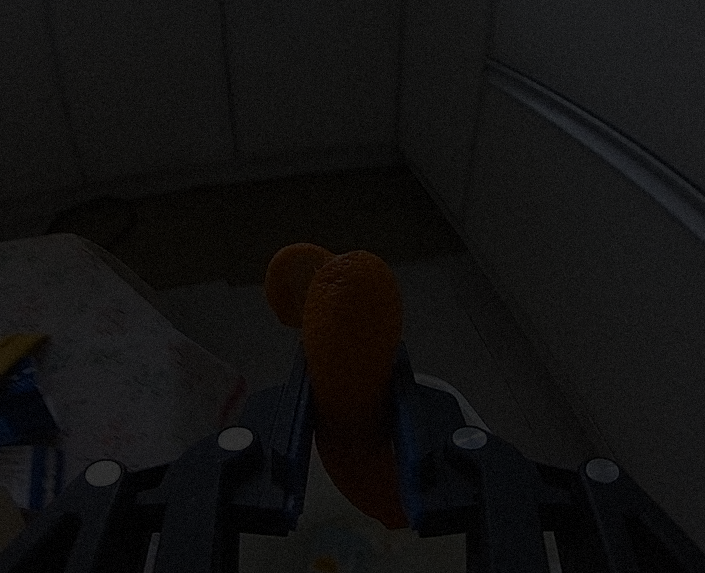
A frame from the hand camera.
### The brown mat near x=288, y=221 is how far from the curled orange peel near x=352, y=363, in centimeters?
86.9 centimeters.

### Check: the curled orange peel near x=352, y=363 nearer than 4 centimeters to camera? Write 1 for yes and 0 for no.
0

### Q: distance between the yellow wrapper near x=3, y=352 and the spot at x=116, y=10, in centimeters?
76.6 centimeters.

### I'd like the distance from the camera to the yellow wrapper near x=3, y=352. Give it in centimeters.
27.5 centimeters.

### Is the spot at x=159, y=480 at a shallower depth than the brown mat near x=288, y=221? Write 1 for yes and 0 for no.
1

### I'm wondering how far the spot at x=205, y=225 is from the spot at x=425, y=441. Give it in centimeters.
93.0 centimeters.

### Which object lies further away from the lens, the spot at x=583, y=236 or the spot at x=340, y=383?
The spot at x=583, y=236.

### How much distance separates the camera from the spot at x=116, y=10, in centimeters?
66.9 centimeters.

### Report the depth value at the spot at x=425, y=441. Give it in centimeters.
7.5 centimeters.

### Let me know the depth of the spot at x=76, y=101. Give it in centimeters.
77.4 centimeters.

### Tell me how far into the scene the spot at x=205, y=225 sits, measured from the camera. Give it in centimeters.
92.5 centimeters.

